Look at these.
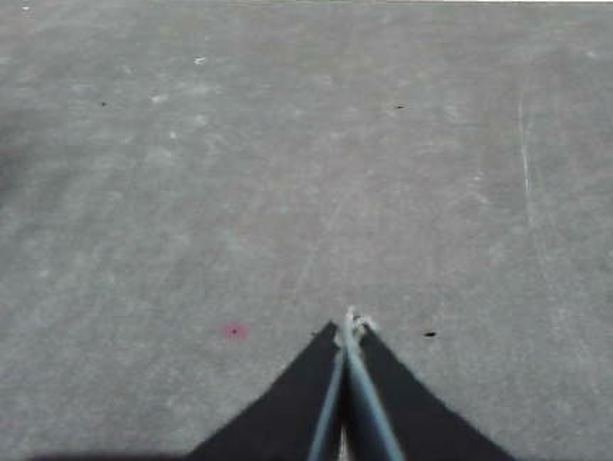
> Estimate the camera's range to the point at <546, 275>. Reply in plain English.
Looks like 327 mm.
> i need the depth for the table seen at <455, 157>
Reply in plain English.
428 mm, roughly.
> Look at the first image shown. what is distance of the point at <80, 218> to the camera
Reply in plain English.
Around 377 mm.
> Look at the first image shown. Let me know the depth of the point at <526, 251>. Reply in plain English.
Around 344 mm.
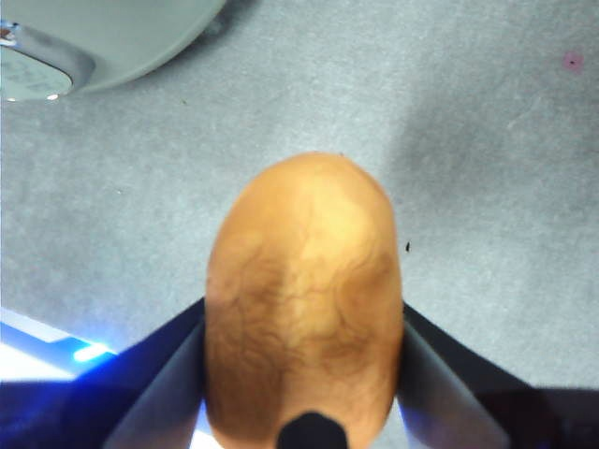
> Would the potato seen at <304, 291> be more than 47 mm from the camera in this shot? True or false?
true
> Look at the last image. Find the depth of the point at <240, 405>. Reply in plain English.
94 mm, roughly.
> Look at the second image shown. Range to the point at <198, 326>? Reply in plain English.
I'd say 107 mm.
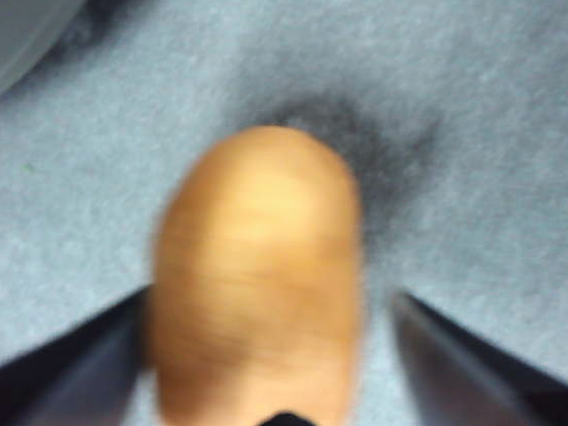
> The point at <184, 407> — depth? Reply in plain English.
100 mm from the camera.
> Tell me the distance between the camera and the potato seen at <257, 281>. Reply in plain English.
Close to 95 mm.
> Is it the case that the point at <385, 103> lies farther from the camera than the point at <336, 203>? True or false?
true
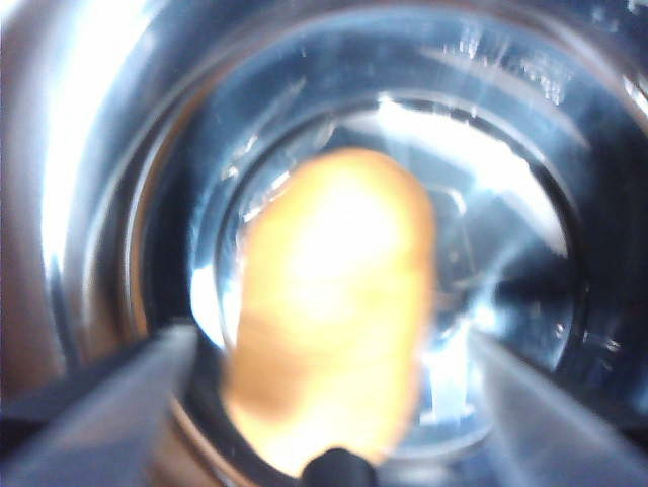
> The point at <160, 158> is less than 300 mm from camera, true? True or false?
true
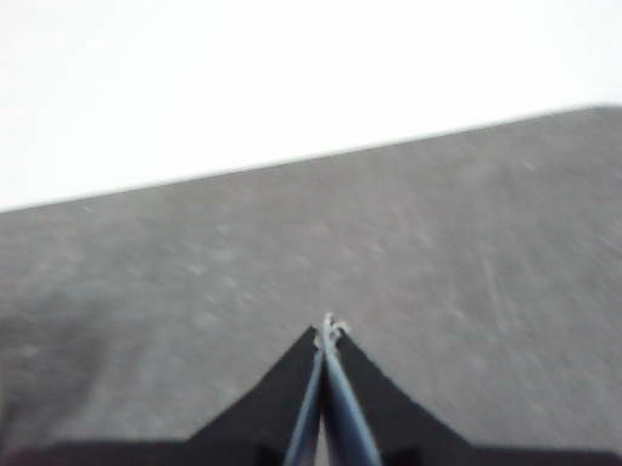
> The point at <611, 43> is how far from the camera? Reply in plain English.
Depth: 708 mm.
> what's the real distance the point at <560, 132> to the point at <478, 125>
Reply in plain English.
Around 108 mm.
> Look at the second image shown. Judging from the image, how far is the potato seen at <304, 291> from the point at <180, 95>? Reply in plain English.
Approximately 222 mm.
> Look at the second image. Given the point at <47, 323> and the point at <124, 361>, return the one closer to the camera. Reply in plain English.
The point at <124, 361> is closer.
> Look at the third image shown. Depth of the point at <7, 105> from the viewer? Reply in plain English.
The point at <7, 105> sits about 154 mm away.
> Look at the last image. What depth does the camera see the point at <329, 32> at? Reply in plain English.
Around 697 mm.
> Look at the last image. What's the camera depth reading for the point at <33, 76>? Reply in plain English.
Around 716 mm.
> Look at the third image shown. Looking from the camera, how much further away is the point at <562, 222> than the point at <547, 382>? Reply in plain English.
About 58 mm.
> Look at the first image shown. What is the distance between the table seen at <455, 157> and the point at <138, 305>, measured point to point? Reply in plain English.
I'd say 229 mm.
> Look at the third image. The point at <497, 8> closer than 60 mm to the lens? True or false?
false
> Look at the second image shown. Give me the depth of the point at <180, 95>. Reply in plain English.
Its depth is about 272 mm.
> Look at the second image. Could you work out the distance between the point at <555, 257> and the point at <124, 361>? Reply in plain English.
That's roughly 237 mm.
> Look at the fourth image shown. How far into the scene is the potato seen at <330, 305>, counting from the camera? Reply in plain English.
I'd say 114 mm.
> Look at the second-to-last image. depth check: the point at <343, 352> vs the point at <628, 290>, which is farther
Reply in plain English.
The point at <628, 290> is deeper.
